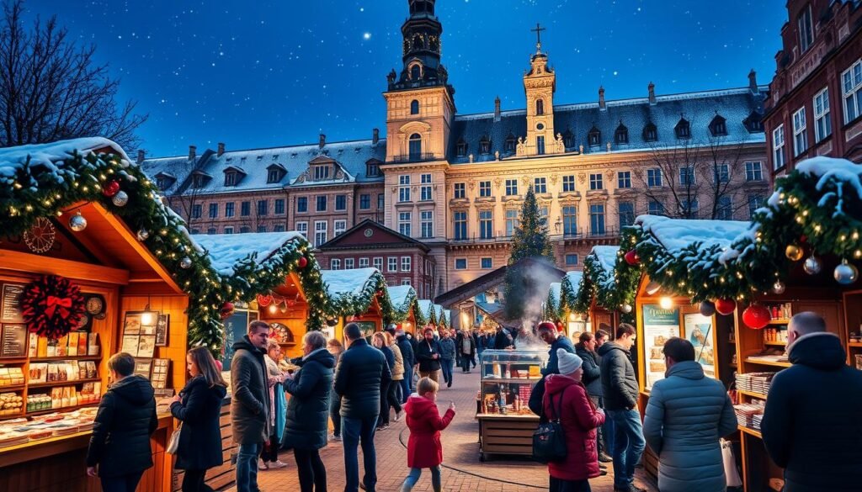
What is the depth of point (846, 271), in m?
4.37
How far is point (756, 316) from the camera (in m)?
6.45
